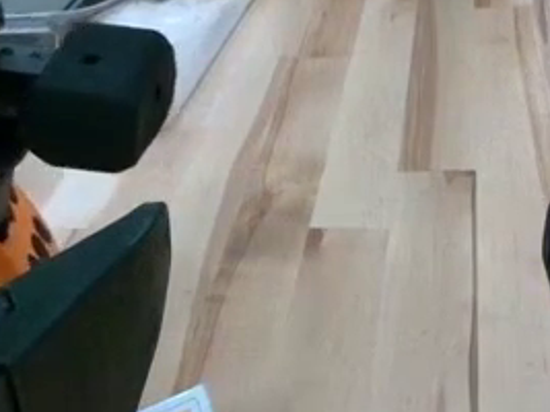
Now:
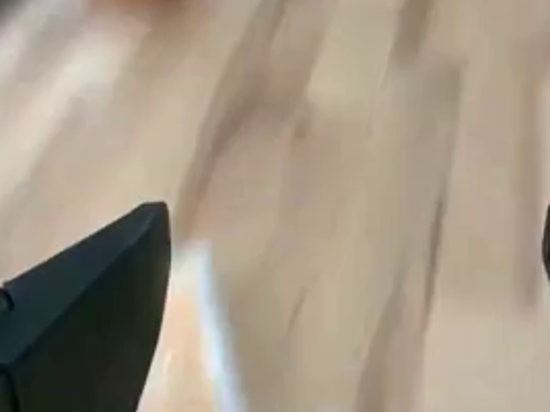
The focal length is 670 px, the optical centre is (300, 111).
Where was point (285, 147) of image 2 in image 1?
[295, 271]
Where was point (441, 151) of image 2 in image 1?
[464, 264]
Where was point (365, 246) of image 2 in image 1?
[394, 380]
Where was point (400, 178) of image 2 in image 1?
[424, 298]
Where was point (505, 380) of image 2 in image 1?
out of view
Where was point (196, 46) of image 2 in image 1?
[193, 167]
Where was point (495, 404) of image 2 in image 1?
out of view
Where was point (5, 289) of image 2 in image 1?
on the gripper
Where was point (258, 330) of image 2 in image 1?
out of view
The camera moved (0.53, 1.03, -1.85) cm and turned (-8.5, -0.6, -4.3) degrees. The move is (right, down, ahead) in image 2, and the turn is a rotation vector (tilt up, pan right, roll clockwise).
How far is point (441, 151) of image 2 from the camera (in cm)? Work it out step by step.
Match in image 1: (464, 264)
Lens distortion: small
Corrected for the turn = (464, 264) rotated by (8.5, 0.6, 4.3) degrees = (459, 174)
Parallax in y = 174 - 151 = 23 px
Pixels from centre = 174 - 111 = 63 px
Depth = (focal length * move down - pixels from centre * move ahead) / parallax = (670 * 1.03 - 63 * (-1.85)) / 23 = (690.1 - (-116.55)) / 23 = 806.65 / 23 = 35.1 cm
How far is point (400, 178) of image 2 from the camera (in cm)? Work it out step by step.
Match in image 1: (424, 298)
Lens distortion: small
Corrected for the turn = (424, 298) rotated by (8.5, 0.6, 4.3) degrees = (417, 203)
Parallax in y = 203 - 178 = 25 px
Pixels from centre = 203 - 111 = 92 px
Depth = (focal length * move down - pixels from centre * move ahead) / parallax = (670 * 1.03 - 92 * (-1.85)) / 25 = (690.1 - (-170.2)) / 25 = 860.3 / 25 = 34.4 cm
